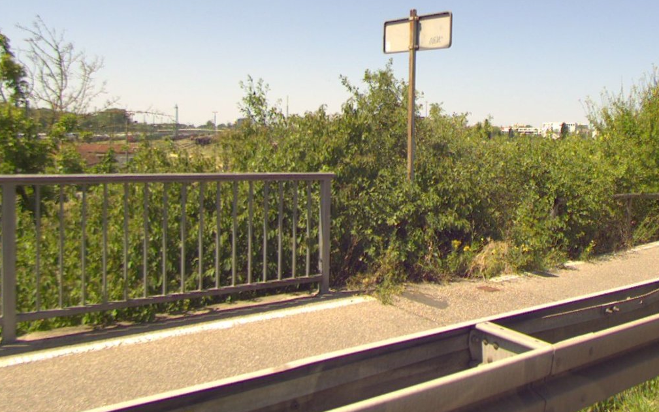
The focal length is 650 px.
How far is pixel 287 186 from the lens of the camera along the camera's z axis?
20.0ft

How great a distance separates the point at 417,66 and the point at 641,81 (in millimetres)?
6911

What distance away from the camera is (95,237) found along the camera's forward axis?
501cm

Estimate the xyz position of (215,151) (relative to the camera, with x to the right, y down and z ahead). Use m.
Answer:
(-1.18, -0.55, 6.86)

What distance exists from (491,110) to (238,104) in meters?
4.49

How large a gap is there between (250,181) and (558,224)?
3884mm

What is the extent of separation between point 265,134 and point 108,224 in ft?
5.44

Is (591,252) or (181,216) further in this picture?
(591,252)

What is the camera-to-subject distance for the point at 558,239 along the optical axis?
26.6 ft

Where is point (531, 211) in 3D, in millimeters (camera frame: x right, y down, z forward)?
(2317, 64, 7276)

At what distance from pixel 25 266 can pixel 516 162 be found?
539cm

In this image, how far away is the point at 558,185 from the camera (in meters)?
7.66

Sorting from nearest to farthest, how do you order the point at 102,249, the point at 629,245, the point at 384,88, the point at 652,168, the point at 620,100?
the point at 102,249 → the point at 384,88 → the point at 629,245 → the point at 652,168 → the point at 620,100

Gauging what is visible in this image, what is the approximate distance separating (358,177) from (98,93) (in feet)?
17.0

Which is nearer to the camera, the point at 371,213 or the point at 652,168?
the point at 371,213

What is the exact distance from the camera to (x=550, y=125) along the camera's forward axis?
9006 mm

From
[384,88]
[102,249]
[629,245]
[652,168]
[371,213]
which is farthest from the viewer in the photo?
[652,168]

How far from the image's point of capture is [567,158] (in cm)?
814

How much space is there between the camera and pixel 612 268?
286 inches

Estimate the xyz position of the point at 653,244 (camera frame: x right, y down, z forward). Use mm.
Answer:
(4717, 548, 9146)

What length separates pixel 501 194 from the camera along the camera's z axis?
819 centimetres

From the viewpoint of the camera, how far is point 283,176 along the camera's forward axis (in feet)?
17.0

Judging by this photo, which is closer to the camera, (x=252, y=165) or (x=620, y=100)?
(x=252, y=165)
